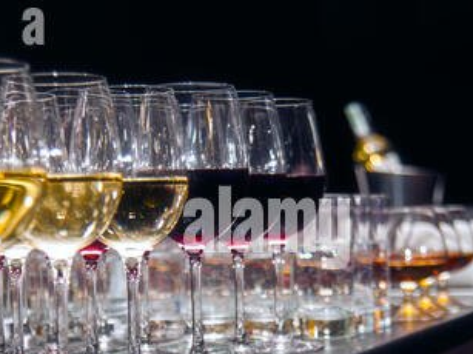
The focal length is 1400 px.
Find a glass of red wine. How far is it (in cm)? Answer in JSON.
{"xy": [208, 199], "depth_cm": 101.5}
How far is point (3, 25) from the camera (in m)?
1.761
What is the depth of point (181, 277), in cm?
117.7
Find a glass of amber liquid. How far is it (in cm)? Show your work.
Position in the image: (413, 256)
Edges: (410, 322), (416, 207)
Span in pixels = √((416 − 410)² + (322 − 207)²) = 115 px
Real span ≈ 10.9 cm
Depth = focal length × real span ÷ span in pixels = 1400 × 10.9 ÷ 115 = 132.7 cm
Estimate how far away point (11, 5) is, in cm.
177.5
